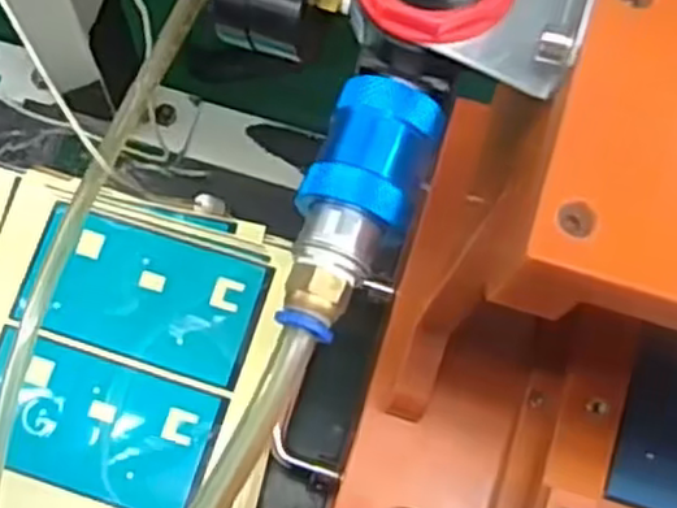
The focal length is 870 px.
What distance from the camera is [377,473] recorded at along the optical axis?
1.252ft

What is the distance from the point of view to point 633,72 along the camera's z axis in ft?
0.596

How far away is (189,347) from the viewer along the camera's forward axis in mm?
460

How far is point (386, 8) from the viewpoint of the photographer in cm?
19.6

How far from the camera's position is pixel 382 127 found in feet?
0.688

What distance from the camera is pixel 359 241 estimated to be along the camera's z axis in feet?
0.669

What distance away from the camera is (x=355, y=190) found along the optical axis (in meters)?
0.206

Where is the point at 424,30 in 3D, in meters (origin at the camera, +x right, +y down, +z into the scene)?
(0.018, -0.048, 0.197)

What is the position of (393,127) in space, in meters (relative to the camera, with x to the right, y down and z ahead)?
(0.012, -0.029, 0.210)

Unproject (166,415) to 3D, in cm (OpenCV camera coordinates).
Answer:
(-9.1, 8.5, 44.5)

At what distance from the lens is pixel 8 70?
56.4 cm

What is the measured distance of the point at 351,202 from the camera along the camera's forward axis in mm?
205
